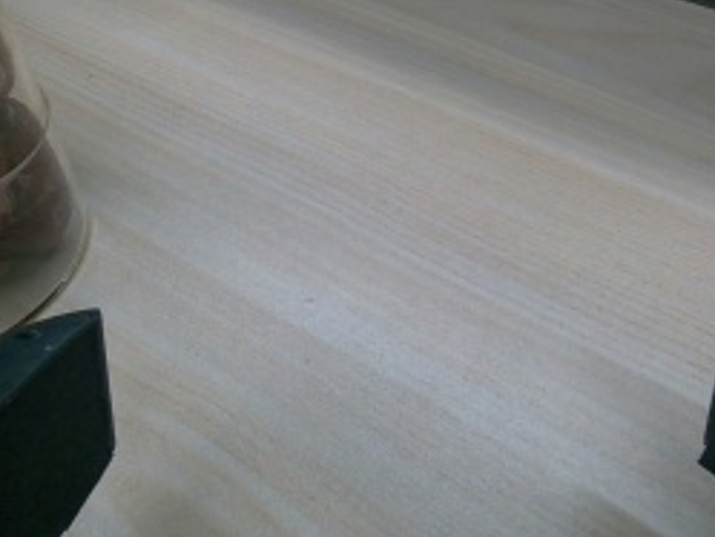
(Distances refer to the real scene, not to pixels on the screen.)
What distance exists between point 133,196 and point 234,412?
0.211ft

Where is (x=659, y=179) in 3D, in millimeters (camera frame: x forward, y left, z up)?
(159, -76, 22)

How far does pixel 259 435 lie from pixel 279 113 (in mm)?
94

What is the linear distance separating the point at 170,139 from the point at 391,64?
0.07 metres

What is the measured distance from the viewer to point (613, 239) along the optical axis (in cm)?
14.5

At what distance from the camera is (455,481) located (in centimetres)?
10.7

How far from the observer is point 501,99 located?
0.587 ft

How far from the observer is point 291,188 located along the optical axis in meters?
0.15

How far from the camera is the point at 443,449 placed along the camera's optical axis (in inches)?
4.36

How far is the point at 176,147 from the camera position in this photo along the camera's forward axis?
161 mm

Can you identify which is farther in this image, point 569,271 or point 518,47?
point 518,47

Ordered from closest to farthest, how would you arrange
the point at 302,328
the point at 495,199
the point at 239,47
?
the point at 302,328, the point at 495,199, the point at 239,47

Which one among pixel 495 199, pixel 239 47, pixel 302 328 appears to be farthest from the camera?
pixel 239 47

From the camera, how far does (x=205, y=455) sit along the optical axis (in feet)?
0.36

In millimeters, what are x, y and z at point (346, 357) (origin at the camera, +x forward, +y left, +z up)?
(123, 2, -18)

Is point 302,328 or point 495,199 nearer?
point 302,328

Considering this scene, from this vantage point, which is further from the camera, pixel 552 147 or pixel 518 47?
pixel 518 47

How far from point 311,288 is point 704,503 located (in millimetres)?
83

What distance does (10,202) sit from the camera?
11.3 centimetres

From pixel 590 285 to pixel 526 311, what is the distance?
0.66 inches

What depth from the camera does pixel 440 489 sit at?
0.11 metres

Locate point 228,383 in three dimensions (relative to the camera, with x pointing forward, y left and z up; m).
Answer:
(0.118, 0.025, -0.022)

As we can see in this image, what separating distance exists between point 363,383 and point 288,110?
0.285ft
